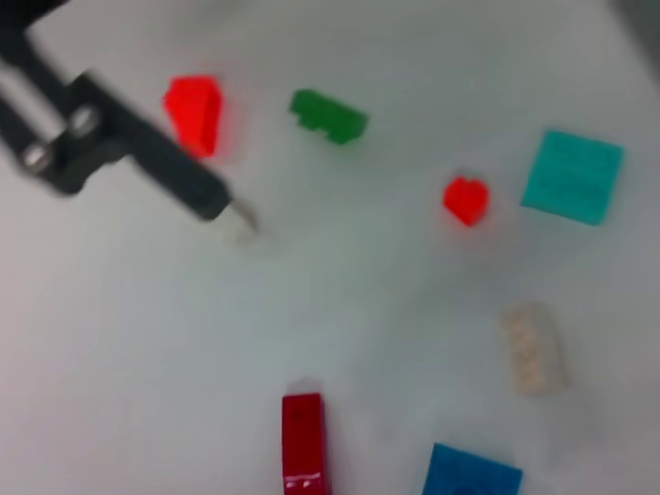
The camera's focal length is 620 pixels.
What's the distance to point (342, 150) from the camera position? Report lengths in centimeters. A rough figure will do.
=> 28 cm.
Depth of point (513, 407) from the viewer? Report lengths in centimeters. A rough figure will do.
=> 24 cm.
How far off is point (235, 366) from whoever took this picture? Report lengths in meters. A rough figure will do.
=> 0.26 m.
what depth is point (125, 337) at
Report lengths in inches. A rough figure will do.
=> 11 in.
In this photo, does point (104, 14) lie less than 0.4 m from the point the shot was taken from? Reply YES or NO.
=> YES.
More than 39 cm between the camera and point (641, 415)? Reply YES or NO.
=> NO.
